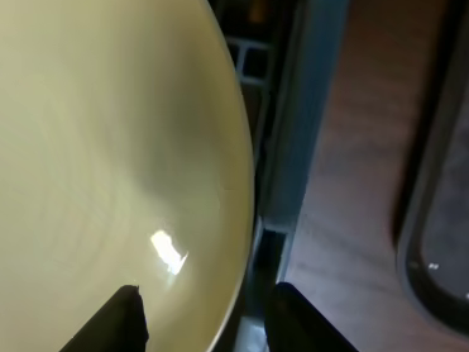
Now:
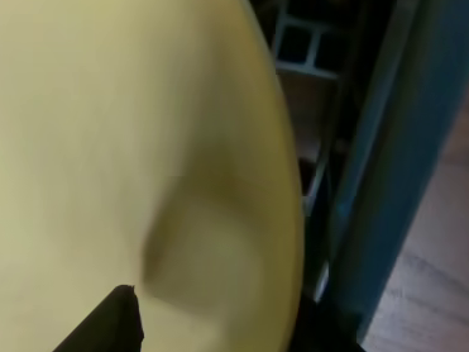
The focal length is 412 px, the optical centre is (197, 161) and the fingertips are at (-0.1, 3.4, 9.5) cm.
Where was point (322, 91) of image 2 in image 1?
[253, 95]
